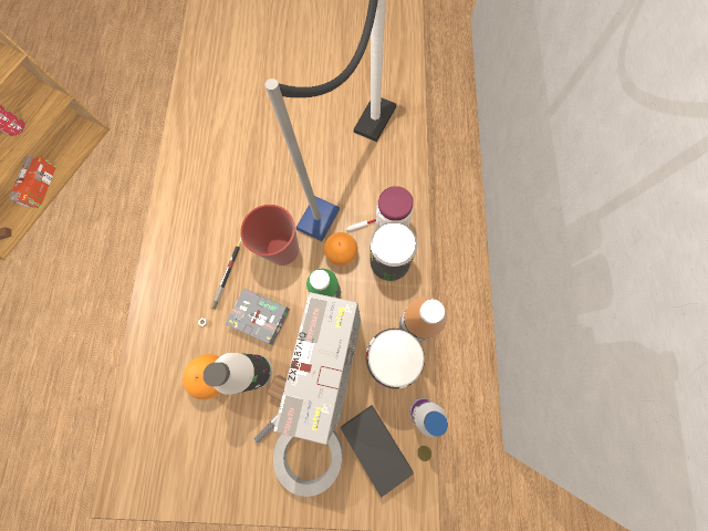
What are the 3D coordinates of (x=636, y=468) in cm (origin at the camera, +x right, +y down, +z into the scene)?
(46.8, 33.6, 59.7)

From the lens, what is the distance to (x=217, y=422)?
610 millimetres

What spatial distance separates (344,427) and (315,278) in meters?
0.242

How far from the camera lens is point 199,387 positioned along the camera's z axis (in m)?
0.563

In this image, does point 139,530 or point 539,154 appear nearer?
point 539,154

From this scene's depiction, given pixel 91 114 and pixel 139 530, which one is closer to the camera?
pixel 139 530

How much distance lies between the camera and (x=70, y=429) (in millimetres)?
1253

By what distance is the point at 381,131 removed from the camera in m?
0.732

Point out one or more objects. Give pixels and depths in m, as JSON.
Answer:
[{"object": "cup", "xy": [271, 233], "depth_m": 0.673}, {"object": "pencil", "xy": [226, 276], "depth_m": 0.668}, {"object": "bottle", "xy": [424, 318], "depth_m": 0.462}]

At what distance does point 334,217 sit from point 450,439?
91.3 cm

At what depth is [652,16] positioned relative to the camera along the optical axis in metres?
0.578

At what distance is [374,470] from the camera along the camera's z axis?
555 mm

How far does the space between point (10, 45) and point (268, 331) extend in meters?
1.405

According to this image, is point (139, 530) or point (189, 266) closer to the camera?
point (189, 266)

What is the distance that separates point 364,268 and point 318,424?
317mm

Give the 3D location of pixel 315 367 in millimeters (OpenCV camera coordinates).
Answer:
(-46, 122, 431)

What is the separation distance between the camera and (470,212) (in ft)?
4.616

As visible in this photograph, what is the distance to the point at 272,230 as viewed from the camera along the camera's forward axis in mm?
666
